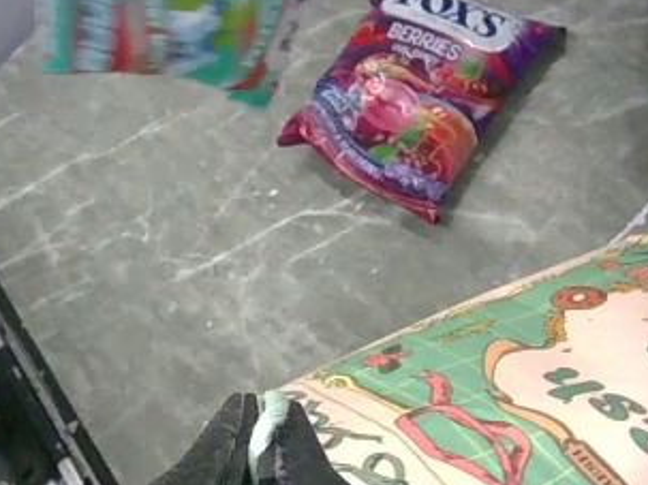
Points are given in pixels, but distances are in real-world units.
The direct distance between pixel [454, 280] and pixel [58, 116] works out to 37.7 centimeters.
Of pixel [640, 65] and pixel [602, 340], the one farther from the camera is pixel [640, 65].
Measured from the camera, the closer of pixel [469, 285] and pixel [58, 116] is pixel [469, 285].
